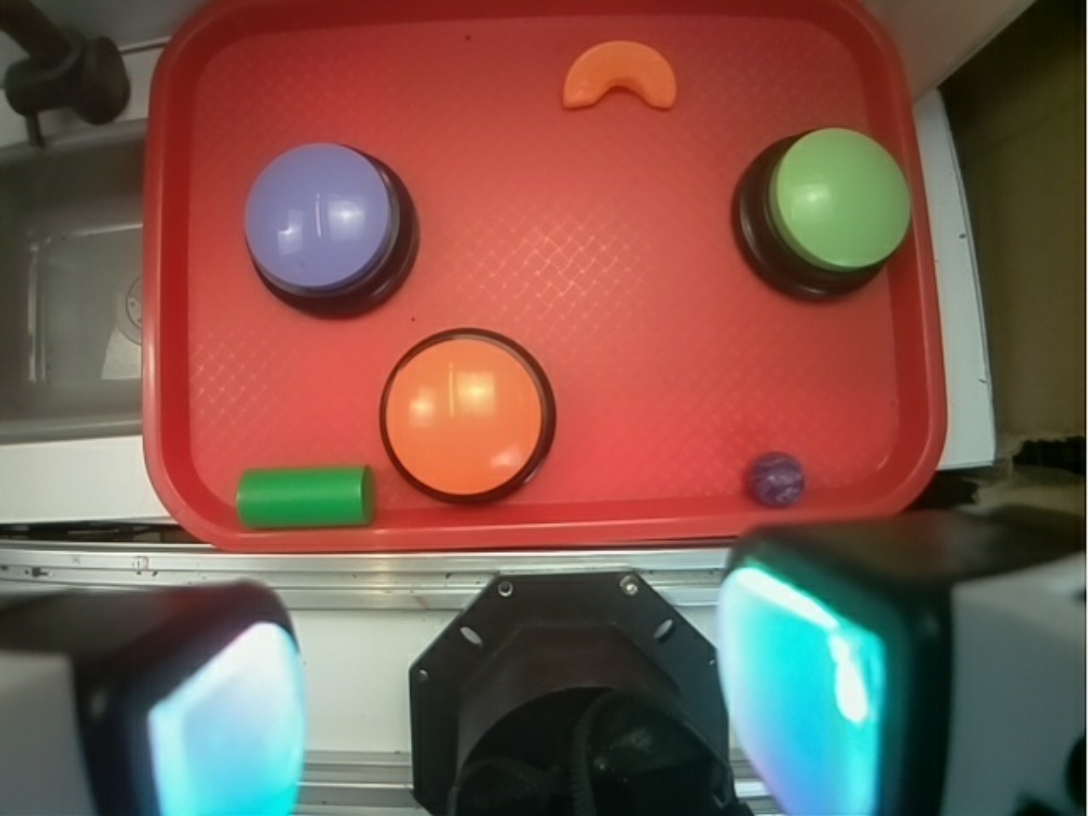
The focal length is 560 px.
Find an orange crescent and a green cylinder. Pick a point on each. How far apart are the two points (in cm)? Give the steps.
Orange crescent: at (621, 77), depth ~ 28.9 cm
Green cylinder: at (306, 495), depth ~ 26.7 cm
Offset across the image ~ 26.8 cm
Depth offset = 28.9 - 26.7 = 2.2 cm
Straight-line distance = sqrt(offset across the image**2 + depth offset**2) = sqrt(26.8**2 + 2.2**2) = 26.9 cm
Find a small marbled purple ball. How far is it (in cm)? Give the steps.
Location: (777, 481)
Edges: (745, 480), (804, 480)
Size in the image = 804 - 745 = 59 px
Real size ~ 2.7 cm
Depth = focal length * real size / size in the image = 560 * 2.7 / 59 = 25.6 cm
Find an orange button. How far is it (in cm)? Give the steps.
Location: (463, 413)
Edges: (381, 415), (553, 415)
Size in the image = 553 - 381 = 172 px
Real size ~ 8.1 cm
Depth = focal length * real size / size in the image = 560 * 8.1 / 172 = 26.4 cm
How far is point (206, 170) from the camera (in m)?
0.293
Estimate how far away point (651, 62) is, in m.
0.288
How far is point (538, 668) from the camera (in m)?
0.230
